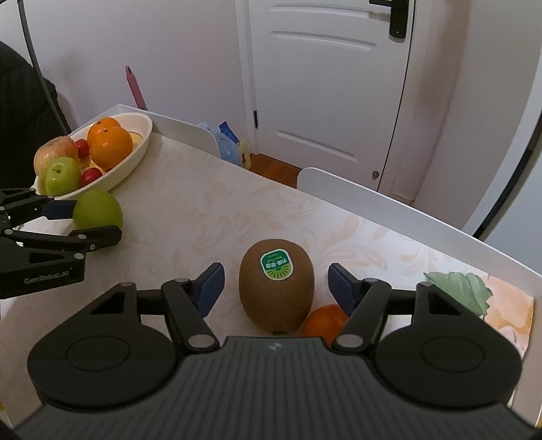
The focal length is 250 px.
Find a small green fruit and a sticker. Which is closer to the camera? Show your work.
Small green fruit: at (97, 208), depth ≈ 18.0 cm
Sticker: at (277, 265), depth ≈ 15.0 cm
Depths: 15.0 < 18.0
Answer: sticker
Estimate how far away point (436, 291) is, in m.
0.076
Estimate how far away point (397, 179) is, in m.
1.113
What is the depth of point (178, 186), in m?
0.259
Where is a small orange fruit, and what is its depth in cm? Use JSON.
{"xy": [106, 123], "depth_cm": 29.4}
